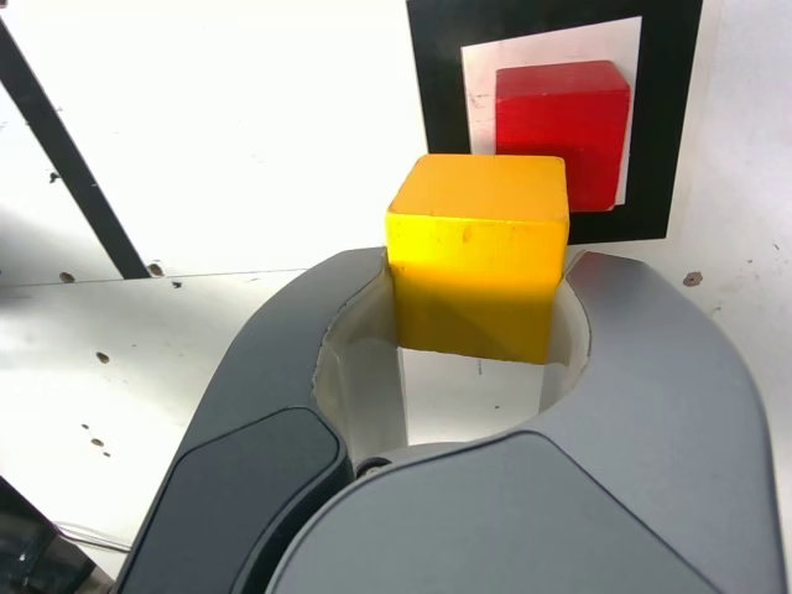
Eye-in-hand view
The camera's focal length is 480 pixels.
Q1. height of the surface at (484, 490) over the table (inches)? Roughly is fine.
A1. approximately 7 in

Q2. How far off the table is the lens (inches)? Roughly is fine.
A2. approximately 8 in

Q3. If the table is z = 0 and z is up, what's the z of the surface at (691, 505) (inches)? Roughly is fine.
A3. approximately 6 in

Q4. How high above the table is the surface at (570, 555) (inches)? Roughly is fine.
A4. approximately 7 in

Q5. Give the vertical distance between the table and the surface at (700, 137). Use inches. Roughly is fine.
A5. approximately 0 in

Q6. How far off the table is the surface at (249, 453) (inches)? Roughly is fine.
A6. approximately 6 in

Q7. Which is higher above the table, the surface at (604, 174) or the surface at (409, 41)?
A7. the surface at (604, 174)

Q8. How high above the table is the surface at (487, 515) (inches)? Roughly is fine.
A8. approximately 7 in

